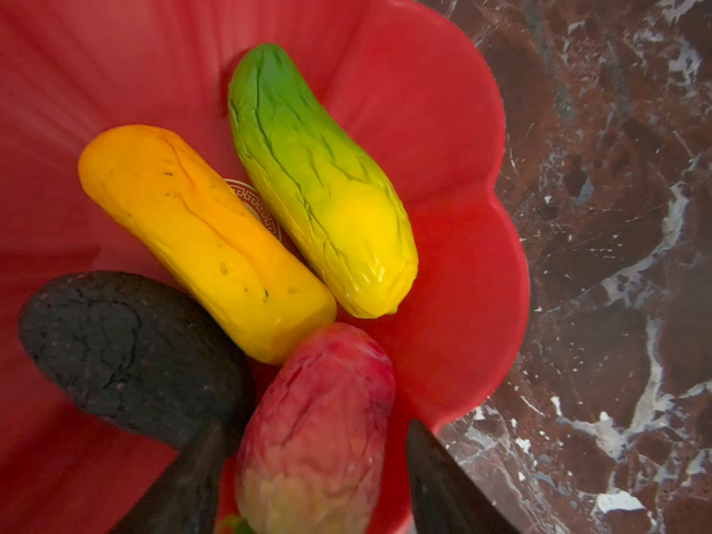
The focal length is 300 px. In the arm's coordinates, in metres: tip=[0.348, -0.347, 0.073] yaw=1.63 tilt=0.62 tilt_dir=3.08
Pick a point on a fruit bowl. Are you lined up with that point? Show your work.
Fruit bowl: at (14, 76)
Spot straight below the gripper: (311, 439)
Gap right in the image ≈ -0.121 m
Gap up in the image ≈ 0.127 m
Image right, in the arm's axes = (cos(yaw), sin(yaw)) = (cos(1.63), sin(1.63)) = (-0.059, 0.998)
Image up, in the arm's axes = (-sin(yaw), cos(yaw)) = (-0.998, -0.059)
Move = gap right × image right + gap up × image up = -0.121 × (-0.059, 0.998) + 0.127 × (-0.998, -0.059) = (-0.120, -0.128) m
Goal = tip + move = (0.348, -0.347) + (-0.120, -0.128) = (0.228, -0.475) m
Distance to move = √((-0.120)² + (-0.128)²) = 0.175 m
Lined up (within 0.02 m)? 0.175 ≥ 0.02, so no
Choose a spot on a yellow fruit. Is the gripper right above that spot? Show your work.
Yellow fruit: at (147, 179)
Spot straight below the gripper: (311, 439)
Gap right in the image ≈ -0.061 m
Gap up in the image ≈ 0.084 m
Image right, in the arm's axes = (cos(yaw), sin(yaw)) = (cos(1.63), sin(1.63)) = (-0.059, 0.998)
Image up, in the arm's axes = (-sin(yaw), cos(yaw)) = (-0.998, -0.059)
Move = gap right × image right + gap up × image up = -0.061 × (-0.059, 0.998) + 0.084 × (-0.998, -0.059) = (-0.080, -0.066) m
Goal = tip + move = (0.348, -0.347) + (-0.080, -0.066) = (0.268, -0.413) m
Distance to move = √((-0.080)² + (-0.066)²) = 0.104 m
Lined up (within 0.02 m)? 0.104 ≥ 0.02, so no
